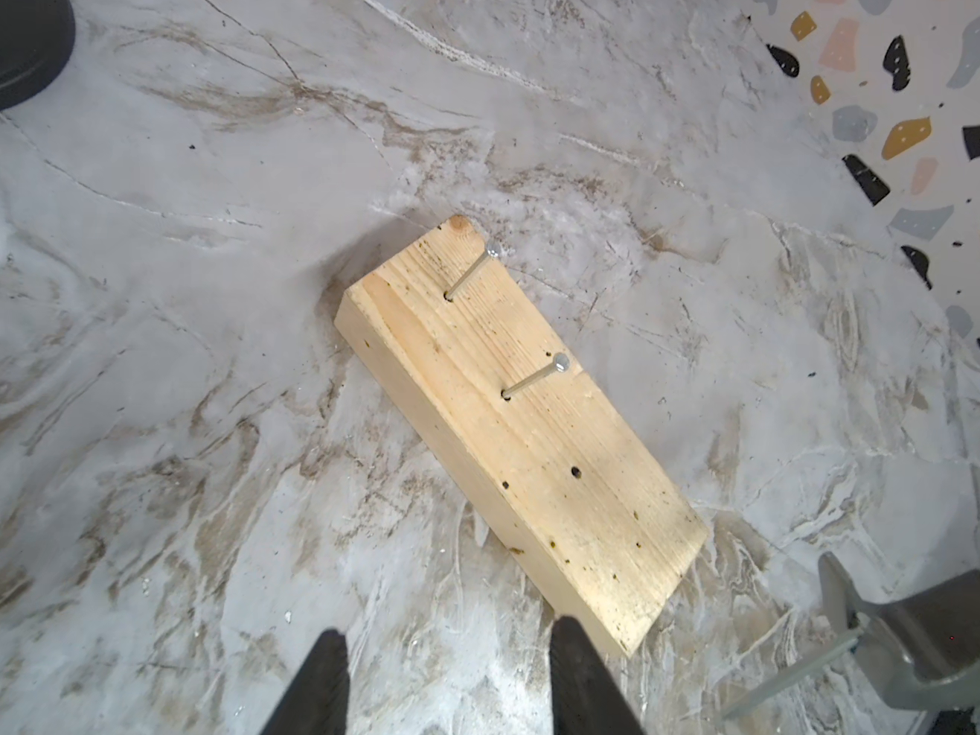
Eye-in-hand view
- Is the wooden block at <571, 492> more than 66 mm in width?
(A) No
(B) Yes
- B
- Give me a length estimate for the wooden block at <571, 492>.
(A) 196 mm
(B) 95 mm
(C) 137 mm
(D) 67 mm
- A
- From this vantage point, how far off is the wooden block at <571, 492>?
(A) 909 mm
(B) 577 mm
(C) 367 mm
(D) 233 mm
- D
